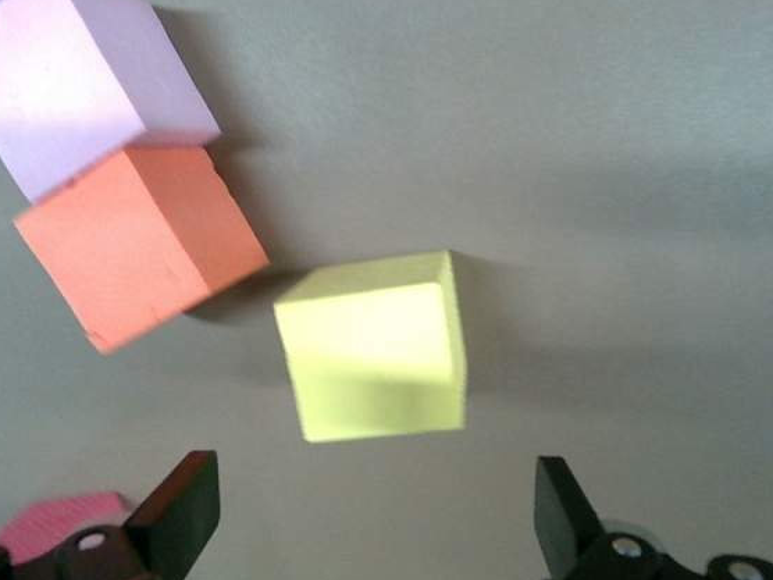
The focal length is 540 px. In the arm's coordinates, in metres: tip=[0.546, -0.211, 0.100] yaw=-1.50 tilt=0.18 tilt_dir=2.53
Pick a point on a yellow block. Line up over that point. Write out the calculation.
Yellow block: at (376, 347)
Spot straight below the gripper: (398, 413)
Gap right in the image ≈ -0.008 m
Gap up in the image ≈ 0.028 m
Image right, in the arm's axes = (cos(yaw), sin(yaw)) = (cos(-1.50), sin(-1.50)) = (0.071, -0.997)
Image up, in the arm's axes = (-sin(yaw), cos(yaw)) = (0.997, 0.071)
Move = gap right × image right + gap up × image up = -0.008 × (0.071, -0.997) + 0.028 × (0.997, 0.071) = (0.027, 0.010) m
Goal = tip + move = (0.546, -0.211) + (0.027, 0.010) = (0.573, -0.201) m
Distance to move = √(0.027² + 0.010²) = 0.029 m
Already lined up (within 0.02 m)? 0.029 ≥ 0.02, so no
